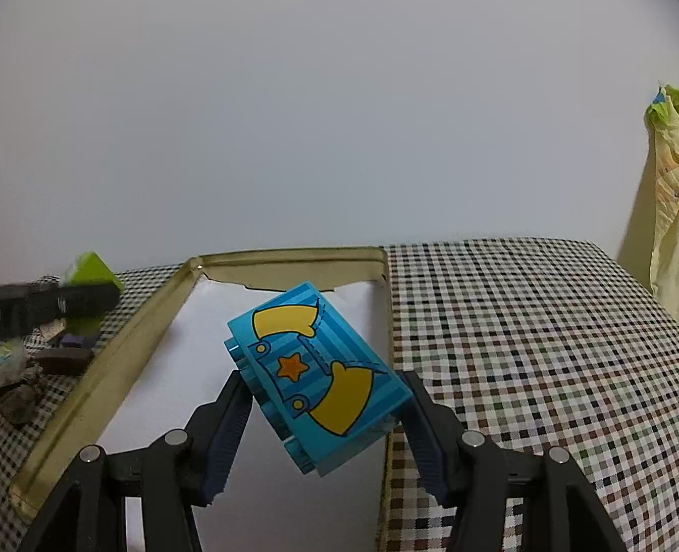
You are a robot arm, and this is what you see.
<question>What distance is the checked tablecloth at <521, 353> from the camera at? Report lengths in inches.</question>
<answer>7.7 in</answer>
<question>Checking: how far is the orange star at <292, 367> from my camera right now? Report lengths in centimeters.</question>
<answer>10.0 cm</answer>
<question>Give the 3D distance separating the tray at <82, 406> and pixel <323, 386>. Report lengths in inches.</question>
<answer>7.9 in</answer>
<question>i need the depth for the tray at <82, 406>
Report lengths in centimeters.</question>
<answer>15.4 cm</answer>
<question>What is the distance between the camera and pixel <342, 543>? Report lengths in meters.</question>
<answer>0.110 m</answer>
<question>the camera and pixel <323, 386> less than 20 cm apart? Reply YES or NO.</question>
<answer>YES</answer>
